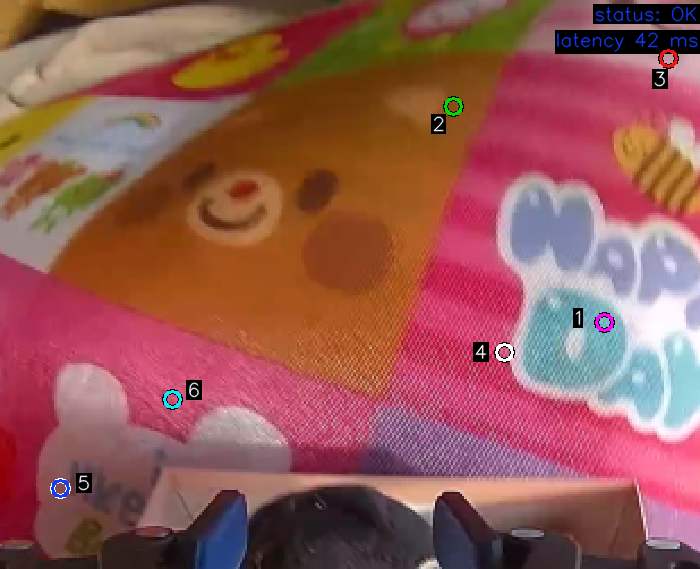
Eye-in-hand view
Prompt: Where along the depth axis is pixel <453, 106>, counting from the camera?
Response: 29 centimeters.

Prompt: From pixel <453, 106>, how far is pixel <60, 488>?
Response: 29 centimeters.

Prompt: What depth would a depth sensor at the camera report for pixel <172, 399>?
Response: 29 centimeters.

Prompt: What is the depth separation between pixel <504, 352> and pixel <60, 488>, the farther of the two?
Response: 5 centimeters.

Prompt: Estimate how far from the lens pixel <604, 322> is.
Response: 25 centimeters.

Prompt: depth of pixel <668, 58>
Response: 27 centimeters.

